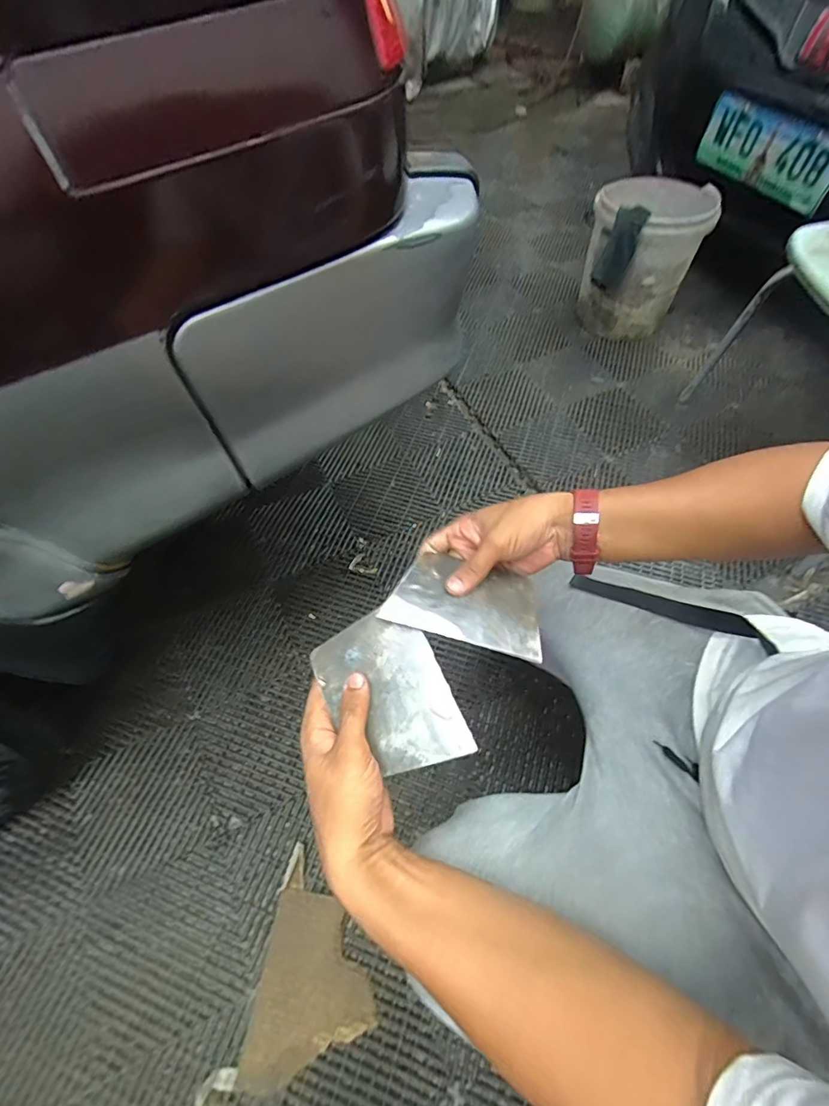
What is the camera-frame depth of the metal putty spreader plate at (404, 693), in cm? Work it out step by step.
Edges: (353, 623), (421, 768)
Real span across the view ≈ 13.6 cm
Apparent span = √((421 − 353)² + (768 − 623)²) = 160 px
Focal length ≈ 470 px
Distance = focal length × real span ÷ apparent span = 470 × 13.6 ÷ 160 = 40.0 cm
